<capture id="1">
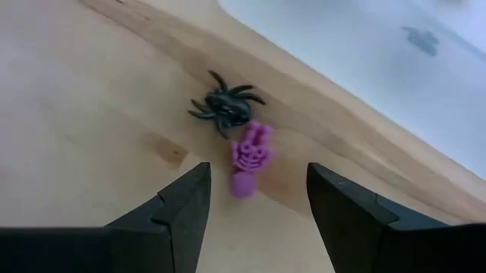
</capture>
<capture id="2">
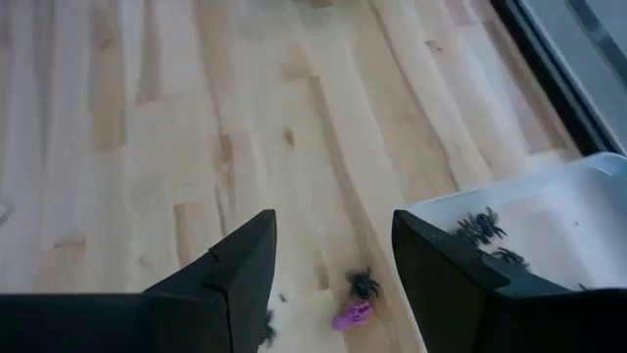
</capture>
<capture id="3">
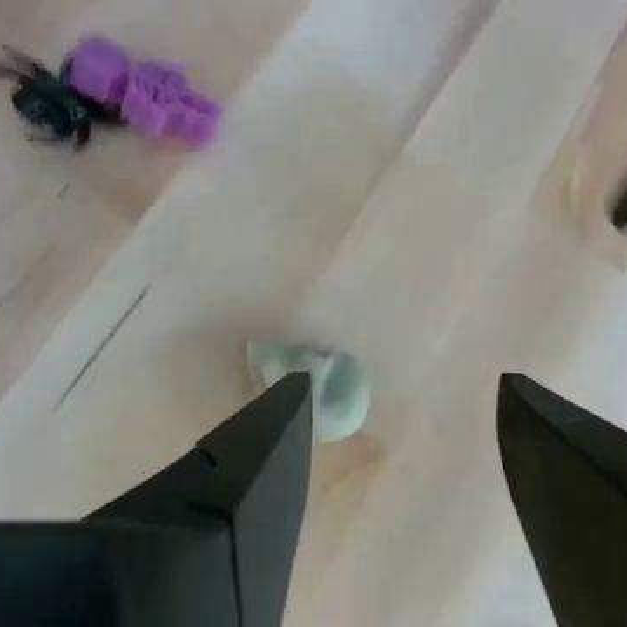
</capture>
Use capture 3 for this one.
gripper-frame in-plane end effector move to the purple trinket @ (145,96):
6.1 centimetres left / 5.6 centimetres up
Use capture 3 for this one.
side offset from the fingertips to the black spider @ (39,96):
8.6 centimetres left
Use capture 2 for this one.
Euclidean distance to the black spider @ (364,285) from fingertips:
18.6 centimetres
